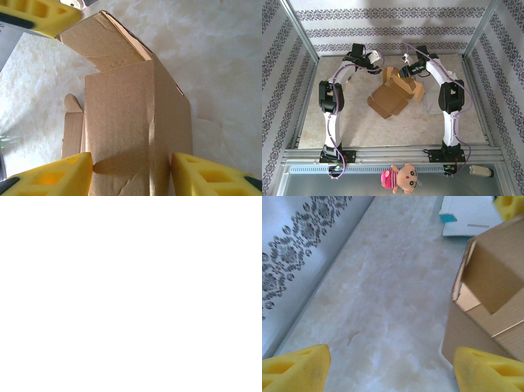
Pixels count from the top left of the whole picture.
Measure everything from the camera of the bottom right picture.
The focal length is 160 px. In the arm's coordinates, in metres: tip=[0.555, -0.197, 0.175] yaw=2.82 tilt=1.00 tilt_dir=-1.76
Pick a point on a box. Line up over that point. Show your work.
Box: pixel (491, 298)
Spot straight below the gripper: (412, 374)
Offset right in the picture ≈ 0.075 m
Offset up in the picture ≈ 0.044 m
Picture right, in the arm's axes = (cos(yaw), sin(yaw)) = (cos(2.82), sin(2.82)) = (-0.949, 0.316)
Picture up, in the arm's axes = (-sin(yaw), cos(yaw)) = (-0.316, -0.949)
Move = offset right × picture right + offset up × picture up = 0.075 × (-0.949, 0.316) + 0.044 × (-0.316, -0.949) = (-0.085, -0.018) m
New position = tip + move = (0.555, -0.197) + (-0.085, -0.018) = (0.470, -0.215) m
Distance to move = √((-0.085)² + (-0.018)²) = 0.087 m
Lined up already (within 0.02 m)? 0.087 ≥ 0.02, so no
